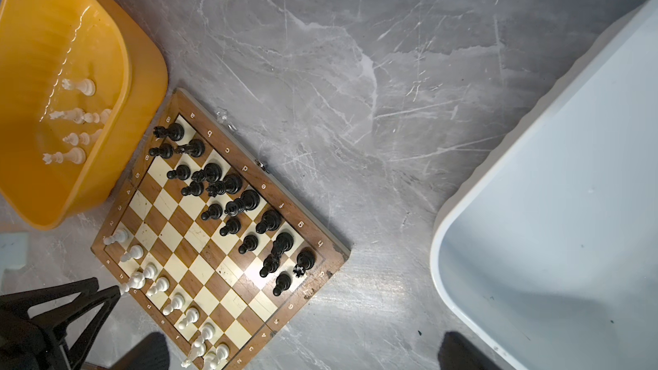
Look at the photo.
which one's farther from the fingertips, the yellow tub seen at column 63, row 33 or the white tub seen at column 571, row 262?
Answer: the yellow tub
Which way across the photo must the yellow tub seen at column 63, row 33 be dragged so that it reaches the board seen at column 196, row 257? Answer right or left.
Answer: right
To put the board seen at column 196, row 257 at the yellow tub seen at column 63, row 33, which way in the frame must it move? Answer with up or down.
Answer: up
